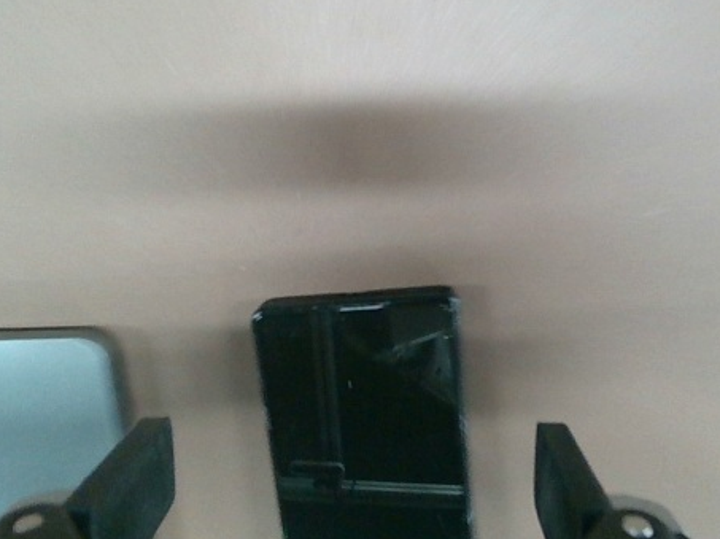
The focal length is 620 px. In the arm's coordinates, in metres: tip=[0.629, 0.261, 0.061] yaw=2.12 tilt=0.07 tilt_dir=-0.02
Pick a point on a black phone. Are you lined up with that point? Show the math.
Black phone: pixel (360, 369)
Spot straight below the gripper: (374, 357)
Gap right in the image: about -0.005 m
Gap up in the image: about -0.005 m
Image right, in the arm's axes = (cos(yaw), sin(yaw)) = (cos(2.12), sin(2.12)) = (-0.522, 0.853)
Image up, in the arm's axes = (-sin(yaw), cos(yaw)) = (-0.853, -0.522)
Move = gap right * image right + gap up * image up = -0.005 * (-0.522, 0.853) + (-0.005) * (-0.853, -0.522) = (0.007, -0.002) m
New position = tip + move = (0.629, 0.261) + (0.007, -0.002) = (0.636, 0.259) m
Length of the move = sqrt(0.007^2 + (-0.002)^2) = 0.007 m
Lined up (within 0.02 m)? 0.007 < 0.02, so yes
